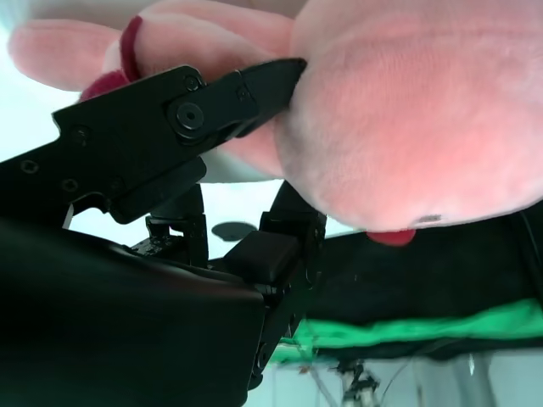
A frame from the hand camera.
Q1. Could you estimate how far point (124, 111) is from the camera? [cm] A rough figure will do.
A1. Its depth is about 7 cm.

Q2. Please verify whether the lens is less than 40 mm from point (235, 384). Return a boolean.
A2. False

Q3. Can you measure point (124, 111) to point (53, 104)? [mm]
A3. Best guess: 196 mm.

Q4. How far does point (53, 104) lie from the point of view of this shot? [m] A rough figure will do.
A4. It's 0.22 m away.

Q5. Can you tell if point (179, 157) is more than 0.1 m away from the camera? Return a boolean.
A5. False

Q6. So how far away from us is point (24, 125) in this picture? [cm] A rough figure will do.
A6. Its depth is about 24 cm.

